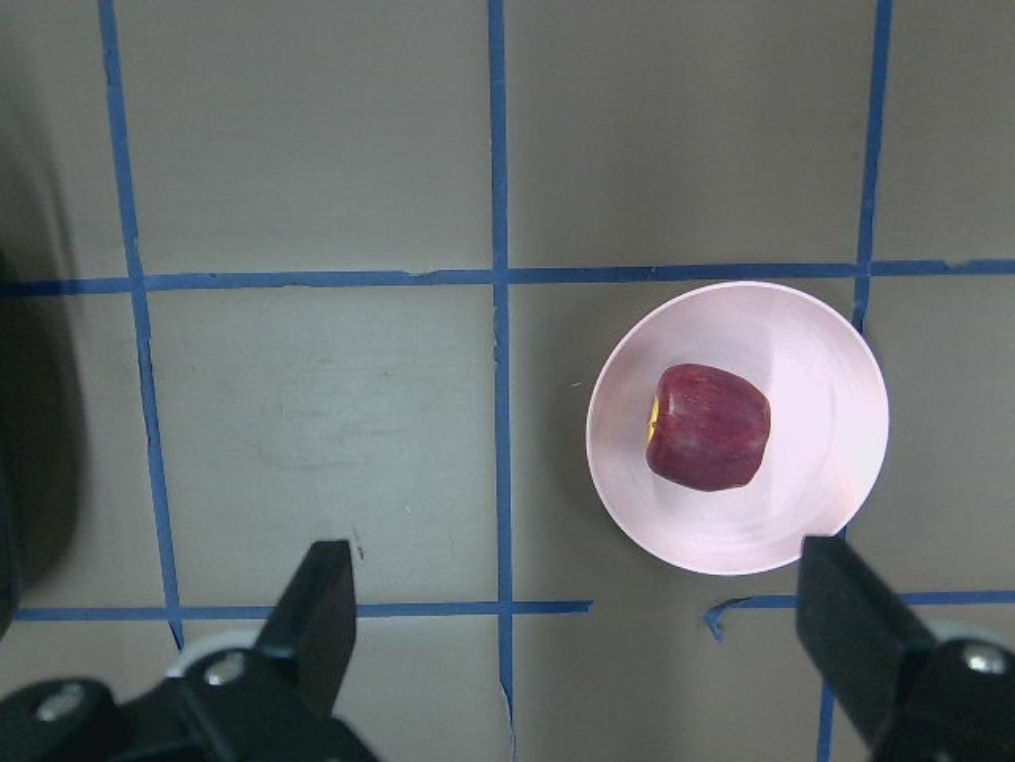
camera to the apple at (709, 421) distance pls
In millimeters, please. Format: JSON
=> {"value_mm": 432}
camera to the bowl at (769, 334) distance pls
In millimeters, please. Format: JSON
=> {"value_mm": 492}
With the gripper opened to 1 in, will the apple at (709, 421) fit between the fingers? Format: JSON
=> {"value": false}
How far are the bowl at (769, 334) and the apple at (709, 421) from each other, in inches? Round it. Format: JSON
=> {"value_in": 4}
